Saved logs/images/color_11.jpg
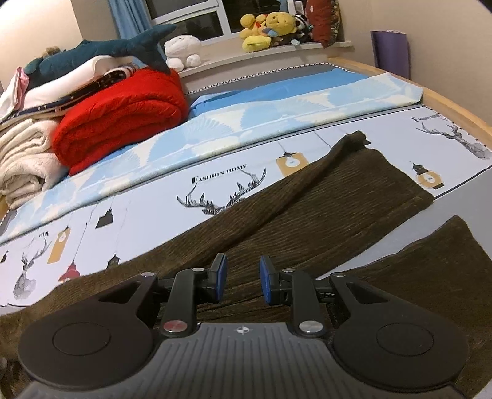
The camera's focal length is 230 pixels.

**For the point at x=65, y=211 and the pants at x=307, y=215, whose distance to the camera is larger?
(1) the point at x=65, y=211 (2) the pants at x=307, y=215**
1

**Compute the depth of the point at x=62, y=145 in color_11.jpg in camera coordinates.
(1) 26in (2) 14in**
1

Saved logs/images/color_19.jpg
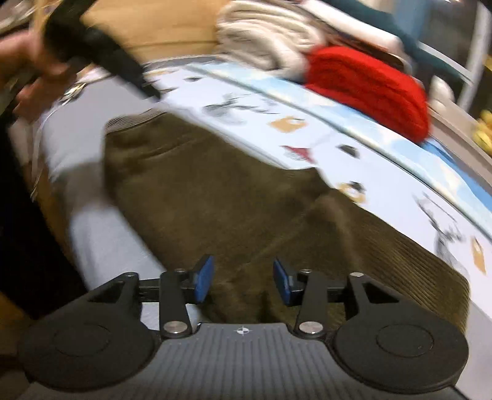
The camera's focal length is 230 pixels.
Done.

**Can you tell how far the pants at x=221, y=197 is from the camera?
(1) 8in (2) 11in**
2

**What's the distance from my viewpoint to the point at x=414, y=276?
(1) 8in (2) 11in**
1

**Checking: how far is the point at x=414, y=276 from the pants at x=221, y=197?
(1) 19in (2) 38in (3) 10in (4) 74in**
3

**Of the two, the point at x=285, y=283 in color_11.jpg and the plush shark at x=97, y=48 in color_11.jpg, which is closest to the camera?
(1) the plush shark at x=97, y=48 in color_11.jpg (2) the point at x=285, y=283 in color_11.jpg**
2

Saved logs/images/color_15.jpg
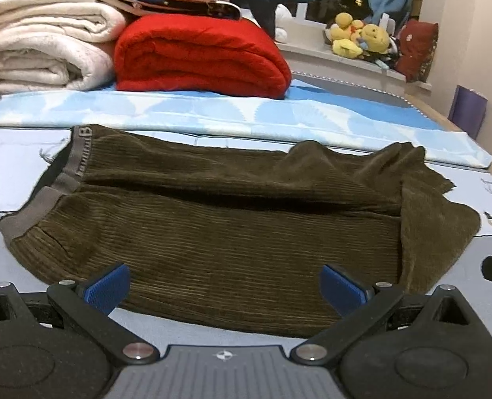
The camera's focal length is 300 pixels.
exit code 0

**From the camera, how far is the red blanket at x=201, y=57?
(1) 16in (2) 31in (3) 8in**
2

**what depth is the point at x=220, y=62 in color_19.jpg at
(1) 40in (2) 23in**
1

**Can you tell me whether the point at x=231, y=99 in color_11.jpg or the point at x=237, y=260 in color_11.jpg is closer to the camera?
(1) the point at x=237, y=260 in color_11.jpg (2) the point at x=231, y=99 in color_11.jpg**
1

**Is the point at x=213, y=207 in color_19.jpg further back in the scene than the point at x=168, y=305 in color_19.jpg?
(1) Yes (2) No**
1

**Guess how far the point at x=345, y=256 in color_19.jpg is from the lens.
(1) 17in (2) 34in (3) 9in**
3

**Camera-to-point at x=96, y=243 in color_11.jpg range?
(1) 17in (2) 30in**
1

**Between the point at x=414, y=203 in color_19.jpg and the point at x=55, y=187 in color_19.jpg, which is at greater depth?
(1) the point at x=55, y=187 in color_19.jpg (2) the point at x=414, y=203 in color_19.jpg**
2

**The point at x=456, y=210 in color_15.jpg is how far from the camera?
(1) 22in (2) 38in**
1

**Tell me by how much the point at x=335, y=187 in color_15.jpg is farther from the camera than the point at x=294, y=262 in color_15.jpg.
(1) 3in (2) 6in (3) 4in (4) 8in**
3

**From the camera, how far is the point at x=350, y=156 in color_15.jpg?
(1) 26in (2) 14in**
1

